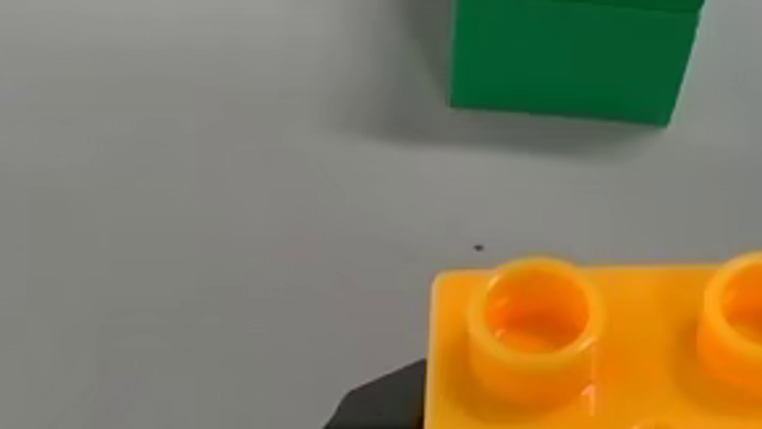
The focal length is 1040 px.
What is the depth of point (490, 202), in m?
0.130
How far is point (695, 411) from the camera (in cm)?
7.3
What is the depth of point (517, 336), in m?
0.077
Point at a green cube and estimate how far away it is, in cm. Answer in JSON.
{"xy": [532, 56], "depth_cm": 13.2}
